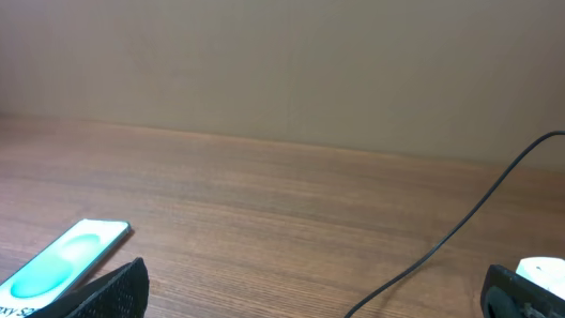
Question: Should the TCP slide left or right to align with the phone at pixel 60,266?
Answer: Hmm, left.

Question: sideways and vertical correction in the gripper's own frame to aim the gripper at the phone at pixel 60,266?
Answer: Shift 26.0 cm to the left and 17.8 cm down.

